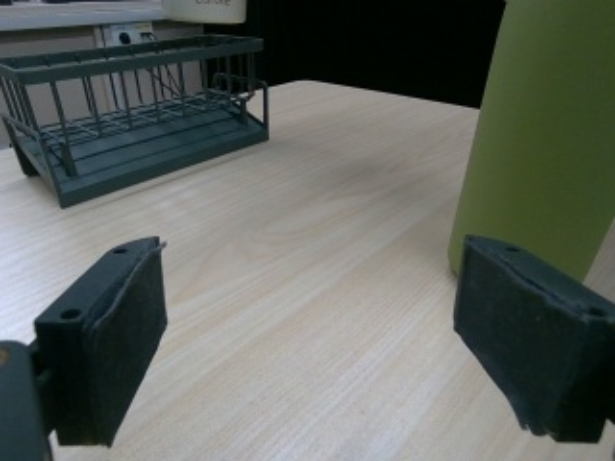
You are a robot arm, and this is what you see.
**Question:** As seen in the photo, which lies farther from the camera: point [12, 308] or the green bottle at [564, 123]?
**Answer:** point [12, 308]

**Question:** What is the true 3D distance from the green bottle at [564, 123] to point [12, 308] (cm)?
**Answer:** 28.5 cm

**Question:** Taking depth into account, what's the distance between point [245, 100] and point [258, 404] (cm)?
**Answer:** 34.3 cm

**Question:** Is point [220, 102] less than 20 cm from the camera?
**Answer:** no

